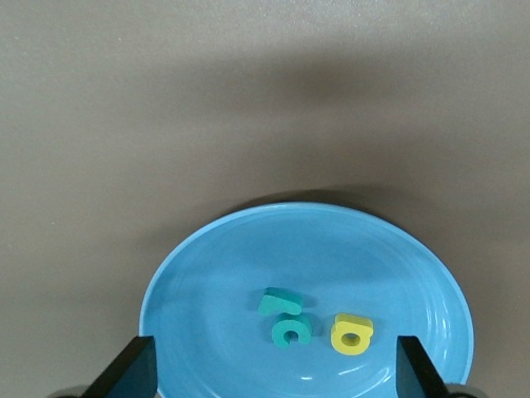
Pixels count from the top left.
The blue plate seen at (229, 381): how far in front of the fingers, along the direction the hand points?
A: 10 cm B: 19 cm
A
How far is the blue plate seen at (229, 381) laterally from where the fingertips are?
A: 4 cm to the right B: 4 cm to the left
B
According to the camera on the gripper, do we move up or down to point at the blue plate seen at (229, 381)?
A: up B: down
B
